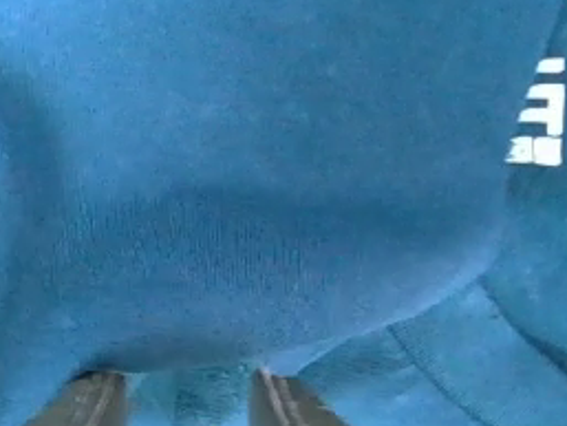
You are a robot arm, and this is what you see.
What's the 3D distance the point at (40,107) to the point at (512,25) (m)?
Approximately 0.089 m.
What's the distance to the point at (40,107) from the camera position (m)?
Approximately 0.161 m.
What depth would a depth sensor at the camera report for the point at (512,25) (m)?
Approximately 0.169 m.
Please compute the straight-line distance between the point at (58,385) and the point at (107,175). (in m)
Approximately 0.041 m.
